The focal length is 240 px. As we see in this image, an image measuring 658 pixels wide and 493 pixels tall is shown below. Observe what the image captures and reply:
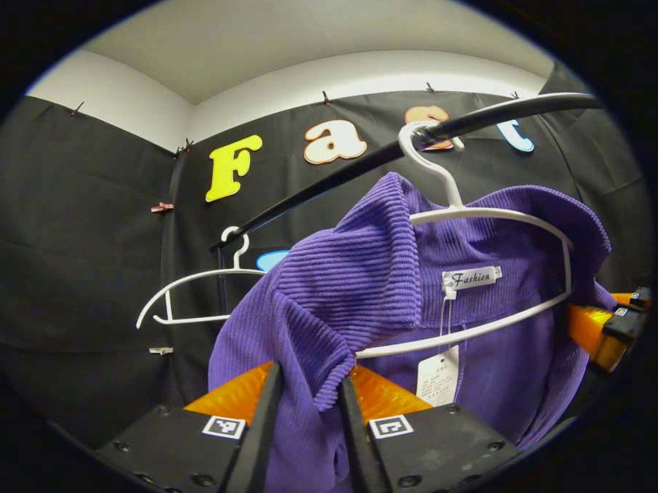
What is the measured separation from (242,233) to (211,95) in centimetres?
205.7

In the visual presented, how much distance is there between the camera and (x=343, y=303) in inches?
4.25

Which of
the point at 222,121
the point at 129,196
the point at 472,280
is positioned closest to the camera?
the point at 472,280

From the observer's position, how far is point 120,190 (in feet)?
2.118

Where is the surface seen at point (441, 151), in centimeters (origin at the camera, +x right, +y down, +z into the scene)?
(37.6, -35.5, 64.0)

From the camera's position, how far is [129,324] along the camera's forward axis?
590 mm

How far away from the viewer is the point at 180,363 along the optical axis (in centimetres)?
71.9

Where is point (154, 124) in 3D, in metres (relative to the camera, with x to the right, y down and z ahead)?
(-1.219, -1.021, 1.076)

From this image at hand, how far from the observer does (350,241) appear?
111 mm

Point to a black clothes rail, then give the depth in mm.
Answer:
(337, 178), 204 mm

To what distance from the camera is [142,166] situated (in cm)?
75.6

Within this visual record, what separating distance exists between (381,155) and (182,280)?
334 mm

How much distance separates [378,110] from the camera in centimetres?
72.6

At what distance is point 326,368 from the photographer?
0.107 metres

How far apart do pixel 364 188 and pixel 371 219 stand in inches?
23.16

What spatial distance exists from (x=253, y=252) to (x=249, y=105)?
1332 millimetres

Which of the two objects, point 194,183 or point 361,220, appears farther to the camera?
point 194,183

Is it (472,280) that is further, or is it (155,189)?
(155,189)
